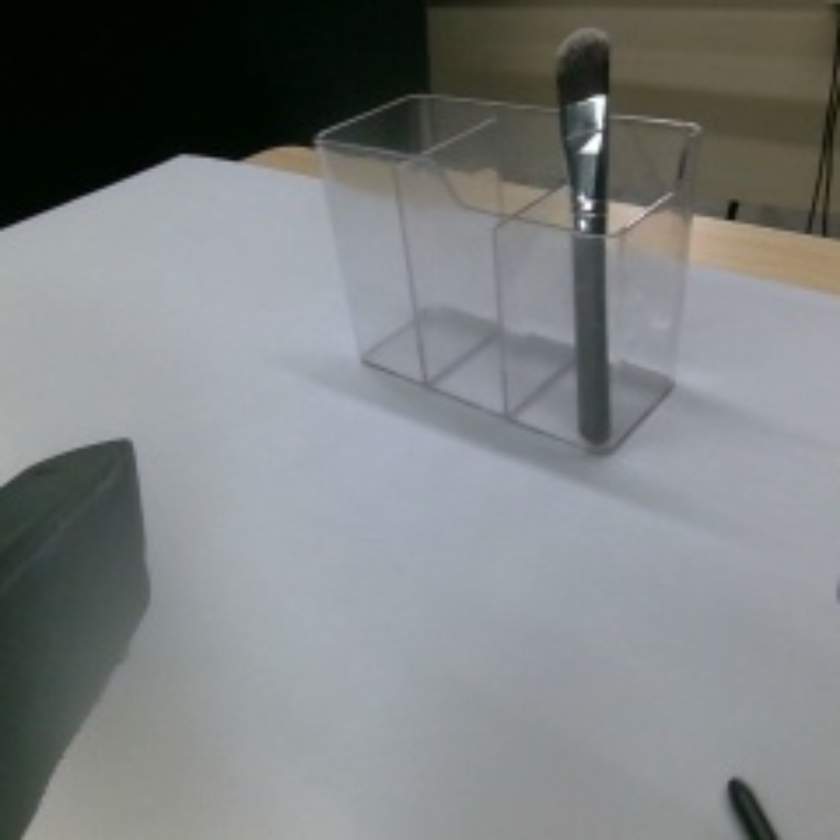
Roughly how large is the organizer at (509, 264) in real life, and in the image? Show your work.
Real size ≈ 13.2 cm
Edges: (340, 256), (685, 290)
Size in the image = √((685 − 340)² + (290 − 256)²) = 347 px
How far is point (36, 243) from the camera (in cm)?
50.4
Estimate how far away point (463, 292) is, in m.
0.27
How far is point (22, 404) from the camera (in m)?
0.34
